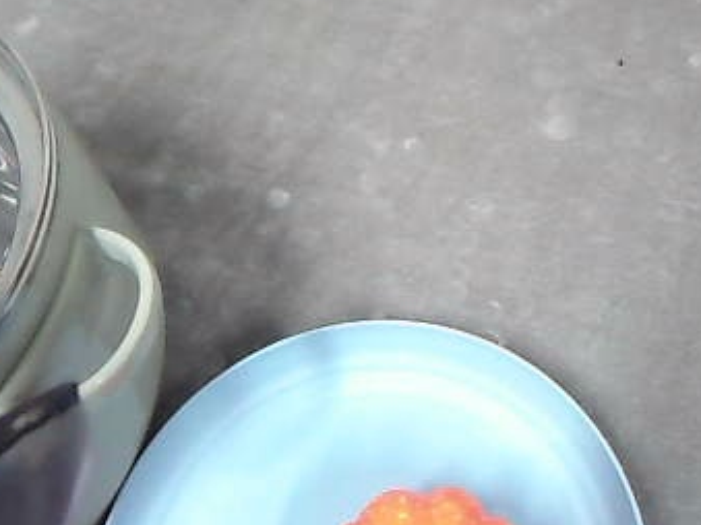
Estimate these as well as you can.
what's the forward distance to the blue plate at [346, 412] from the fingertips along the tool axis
Roughly 0.218 metres
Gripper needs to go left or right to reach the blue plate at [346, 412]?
Left
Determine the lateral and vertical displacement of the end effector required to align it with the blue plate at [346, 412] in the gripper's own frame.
Left: 0.028 metres and down: 0.139 metres
